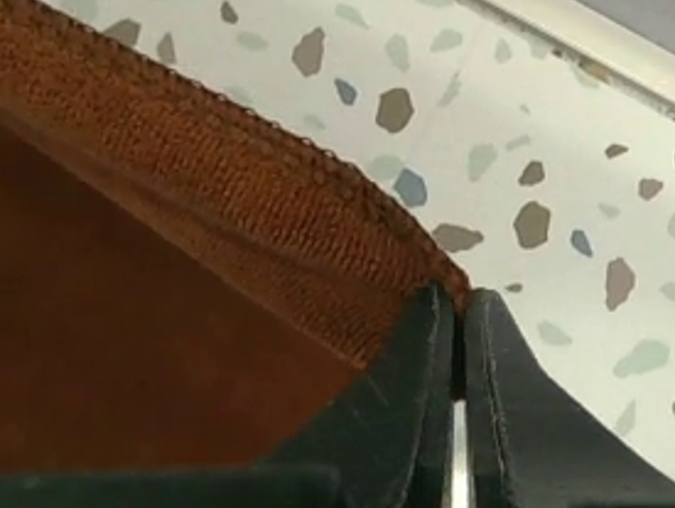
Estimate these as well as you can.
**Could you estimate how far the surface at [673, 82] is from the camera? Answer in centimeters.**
It's about 39.0 cm away.

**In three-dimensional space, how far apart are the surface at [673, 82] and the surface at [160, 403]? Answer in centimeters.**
That's roughly 24.0 cm.

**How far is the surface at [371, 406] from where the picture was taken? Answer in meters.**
Somewhere near 0.098 m.

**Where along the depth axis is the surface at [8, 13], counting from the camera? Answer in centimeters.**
Roughly 16.9 cm from the viewpoint.

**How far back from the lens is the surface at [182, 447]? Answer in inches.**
13.8 in from the camera.

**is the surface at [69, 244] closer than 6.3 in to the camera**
nope

